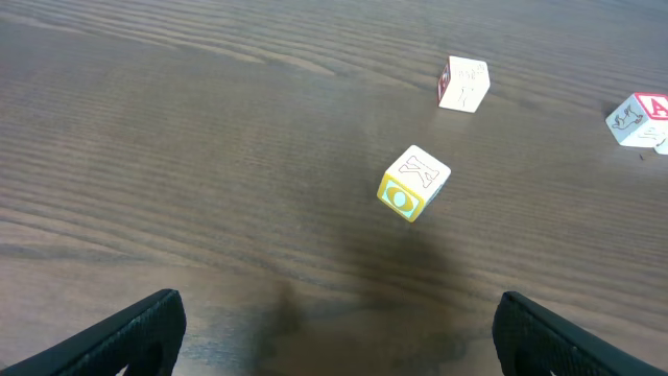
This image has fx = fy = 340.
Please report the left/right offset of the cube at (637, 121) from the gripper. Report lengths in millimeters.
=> right 235 millimeters
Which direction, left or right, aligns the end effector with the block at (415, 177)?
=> right
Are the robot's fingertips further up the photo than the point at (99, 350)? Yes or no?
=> yes
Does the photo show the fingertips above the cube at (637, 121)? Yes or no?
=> no
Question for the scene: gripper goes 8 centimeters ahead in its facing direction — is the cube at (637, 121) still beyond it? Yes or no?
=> yes
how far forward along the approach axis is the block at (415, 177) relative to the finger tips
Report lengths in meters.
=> approximately 0.113 meters
